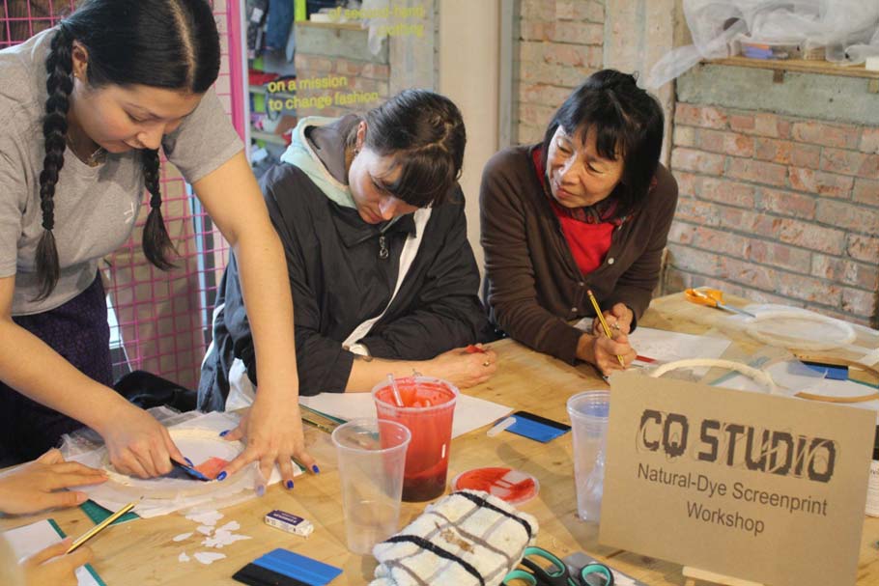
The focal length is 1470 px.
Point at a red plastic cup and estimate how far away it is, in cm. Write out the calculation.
Pixel: (423, 430)
Edge pixels: (415, 376), (430, 498)
Span in the image = √((430 - 415)² + (498 - 376)²) = 123 px
Actual span ≈ 16.0 cm
Depth = focal length × actual span / span in the image = 1470 × 16.0 / 123 = 191.2 cm
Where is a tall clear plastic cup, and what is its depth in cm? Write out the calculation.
Pixel: (371, 479)
Edge pixels: (367, 553), (373, 419)
Span in the image = √((373 - 367)² + (553 - 419)²) = 134 px
Actual span ≈ 16.6 cm
Depth = focal length × actual span / span in the image = 1470 × 16.6 / 134 = 182.1 cm
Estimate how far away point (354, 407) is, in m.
2.213
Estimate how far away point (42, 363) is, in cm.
195.5
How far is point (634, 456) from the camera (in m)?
1.804
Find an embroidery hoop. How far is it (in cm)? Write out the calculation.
Pixel: (719, 364)
Edge pixels: (648, 373), (771, 376)
Span in the image = √((771 - 648)² + (376 - 373)²) = 123 px
Actual span ≈ 17.4 cm
Depth = focal length × actual span / span in the image = 1470 × 17.4 / 123 = 208.0 cm
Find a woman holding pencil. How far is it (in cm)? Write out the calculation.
Pixel: (579, 223)
Edge pixels: (550, 353), (610, 69)
Span in the image = √((610 - 550)² + (353 - 69)²) = 290 px
Actual span ≈ 52.7 cm
Depth = focal length × actual span / span in the image = 1470 × 52.7 / 290 = 267.1 cm
